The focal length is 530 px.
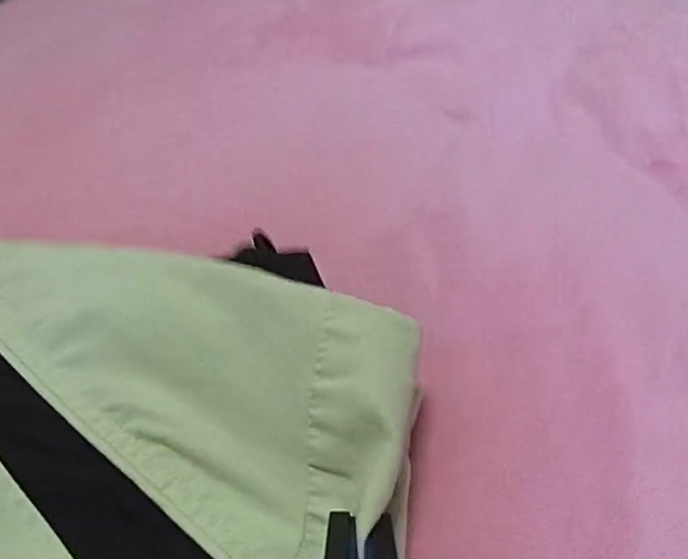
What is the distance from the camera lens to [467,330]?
0.17 metres

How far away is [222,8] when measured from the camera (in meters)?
0.47

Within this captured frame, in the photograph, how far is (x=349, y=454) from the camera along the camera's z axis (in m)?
0.13

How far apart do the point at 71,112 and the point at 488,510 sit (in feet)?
1.28

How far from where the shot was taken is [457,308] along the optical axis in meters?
0.18

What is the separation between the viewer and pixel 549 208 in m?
0.21

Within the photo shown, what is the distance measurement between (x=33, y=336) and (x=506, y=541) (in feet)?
0.56

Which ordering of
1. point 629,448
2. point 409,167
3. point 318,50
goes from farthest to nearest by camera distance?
point 318,50 > point 409,167 > point 629,448

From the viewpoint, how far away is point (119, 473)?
0.448ft

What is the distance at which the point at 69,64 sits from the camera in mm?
451

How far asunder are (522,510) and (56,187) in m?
0.29

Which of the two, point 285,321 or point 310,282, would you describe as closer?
point 285,321

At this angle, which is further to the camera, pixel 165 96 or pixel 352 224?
pixel 165 96

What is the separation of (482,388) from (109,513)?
0.388ft

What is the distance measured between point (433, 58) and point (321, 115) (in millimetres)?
94

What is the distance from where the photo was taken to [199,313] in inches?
6.34

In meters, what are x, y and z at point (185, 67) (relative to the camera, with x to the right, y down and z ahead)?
(-0.117, -0.164, 0.362)

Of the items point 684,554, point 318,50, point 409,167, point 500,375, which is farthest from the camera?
point 318,50

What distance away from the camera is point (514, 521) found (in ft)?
0.41

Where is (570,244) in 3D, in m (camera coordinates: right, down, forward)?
(0.088, -0.016, 0.193)

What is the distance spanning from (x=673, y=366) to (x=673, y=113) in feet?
0.60

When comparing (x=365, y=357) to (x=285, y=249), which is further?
(x=285, y=249)

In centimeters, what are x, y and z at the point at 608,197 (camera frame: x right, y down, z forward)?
(11.5, -4.1, 21.0)
